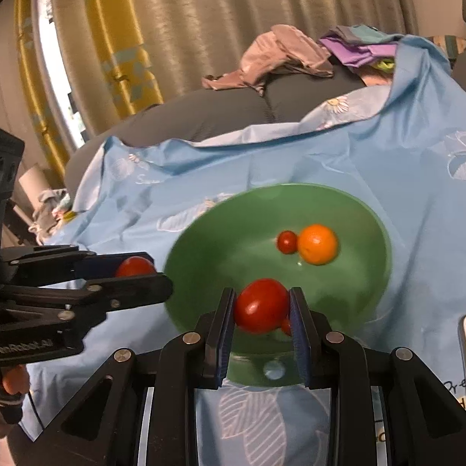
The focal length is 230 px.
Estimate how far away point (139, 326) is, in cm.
25.1
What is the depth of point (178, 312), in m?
0.18
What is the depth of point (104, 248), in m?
0.37
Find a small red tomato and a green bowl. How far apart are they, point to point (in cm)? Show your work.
Small red tomato: pixel (287, 238), depth: about 28.1 cm
Green bowl: pixel (228, 248), depth: about 28.5 cm
Difference across the image: about 7.3 cm
Depth difference = 28.5 - 28.1 = 0.4 cm
Total distance = sqrt(difference across the image^2 + depth difference^2) = sqrt(7.3^2 + 0.4^2) = 7.3 cm
